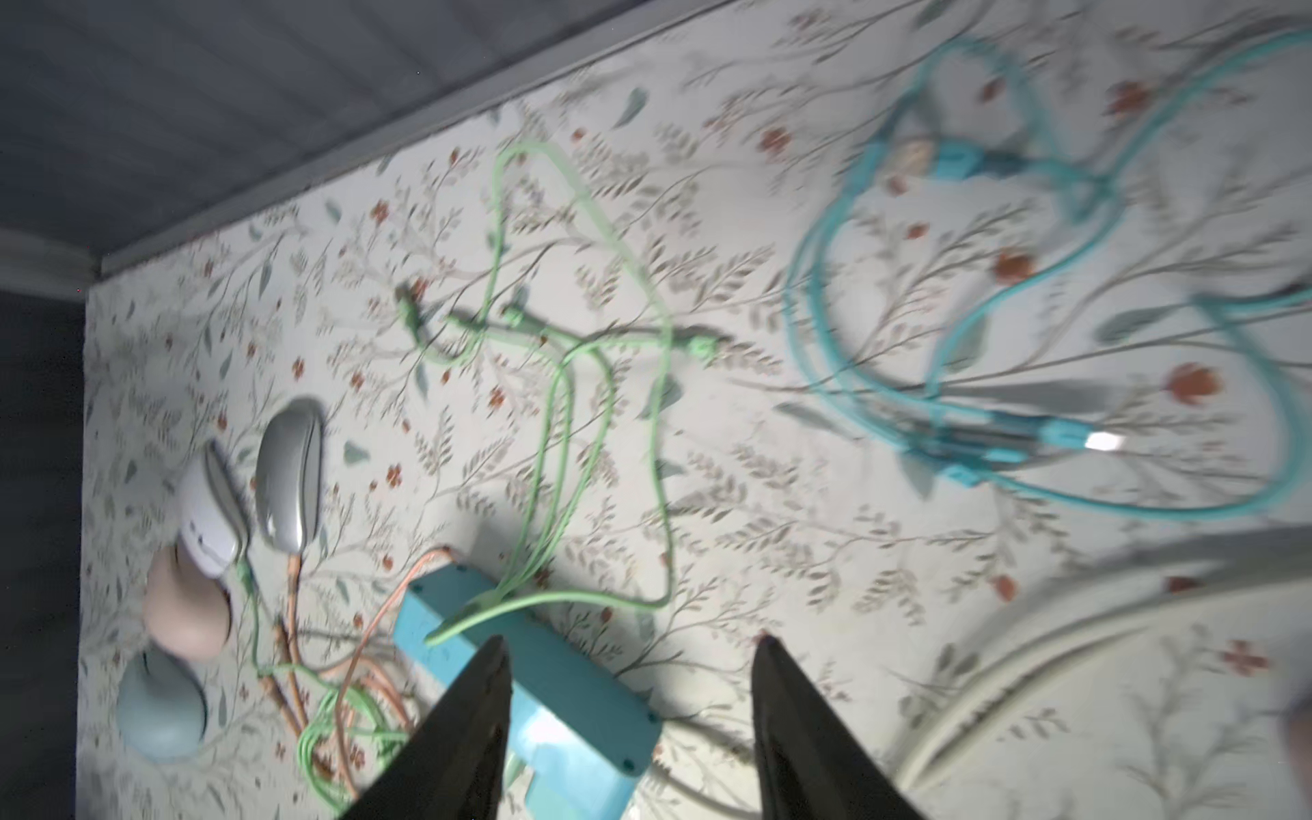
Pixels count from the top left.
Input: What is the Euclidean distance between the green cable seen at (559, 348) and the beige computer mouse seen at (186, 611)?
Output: About 16.1 in apart.
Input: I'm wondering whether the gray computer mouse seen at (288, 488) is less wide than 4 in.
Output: Yep
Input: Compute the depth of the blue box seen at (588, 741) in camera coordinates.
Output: I'd estimate 8.7 in.
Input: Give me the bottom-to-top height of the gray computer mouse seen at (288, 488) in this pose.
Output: I'd say 0.9 in.
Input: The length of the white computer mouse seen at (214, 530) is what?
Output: 3.6 in end to end.
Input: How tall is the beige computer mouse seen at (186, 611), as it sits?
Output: It stands 1.4 in high.
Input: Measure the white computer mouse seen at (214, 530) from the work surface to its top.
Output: It stands 1.0 in high.
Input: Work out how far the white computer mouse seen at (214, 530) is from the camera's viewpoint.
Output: The white computer mouse seen at (214, 530) sits about 15.6 in away.
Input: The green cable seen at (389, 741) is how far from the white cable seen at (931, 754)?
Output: Just about 13.3 in.
